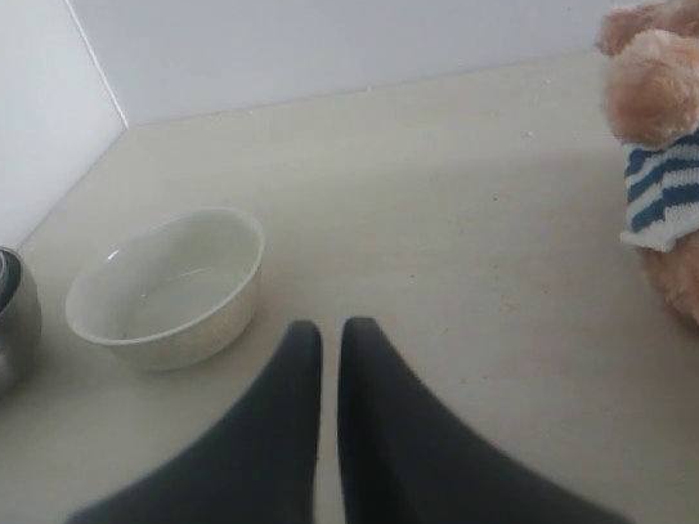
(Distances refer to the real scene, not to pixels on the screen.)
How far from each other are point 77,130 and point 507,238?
1.571 ft

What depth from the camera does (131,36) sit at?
0.685m

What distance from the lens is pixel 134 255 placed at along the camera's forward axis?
442 millimetres

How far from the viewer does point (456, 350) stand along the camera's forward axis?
362 millimetres

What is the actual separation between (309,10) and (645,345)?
48.0 cm

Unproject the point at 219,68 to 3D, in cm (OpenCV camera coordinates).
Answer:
(-14.7, -21.9, 70.5)

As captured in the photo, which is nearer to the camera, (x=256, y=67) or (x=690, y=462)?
(x=690, y=462)

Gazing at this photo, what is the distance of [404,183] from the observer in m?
0.522

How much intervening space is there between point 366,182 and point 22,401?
0.302 m

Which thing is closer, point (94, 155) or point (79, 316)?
point (79, 316)

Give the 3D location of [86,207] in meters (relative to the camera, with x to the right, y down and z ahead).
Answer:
(-0.260, -0.054, 0.621)

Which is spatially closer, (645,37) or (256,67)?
(645,37)

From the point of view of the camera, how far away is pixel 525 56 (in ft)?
2.174

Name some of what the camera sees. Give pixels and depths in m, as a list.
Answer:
- teddy bear (682, 177): 0.291 m
- pale empty bowl (169, 285): 0.454 m

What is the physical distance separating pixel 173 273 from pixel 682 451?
33.1 cm

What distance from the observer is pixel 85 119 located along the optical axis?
26.79 inches

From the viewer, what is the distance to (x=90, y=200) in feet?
2.075

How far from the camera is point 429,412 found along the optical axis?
0.086m
